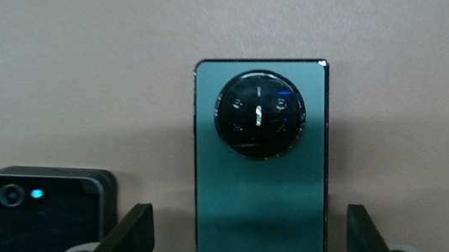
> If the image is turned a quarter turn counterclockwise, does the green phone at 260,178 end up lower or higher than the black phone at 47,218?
Higher.
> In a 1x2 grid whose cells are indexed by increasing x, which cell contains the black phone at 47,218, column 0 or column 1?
Column 0.
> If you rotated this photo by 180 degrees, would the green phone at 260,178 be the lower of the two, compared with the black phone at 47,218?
Yes.
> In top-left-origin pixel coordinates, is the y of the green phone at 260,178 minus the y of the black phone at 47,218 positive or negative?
Negative.
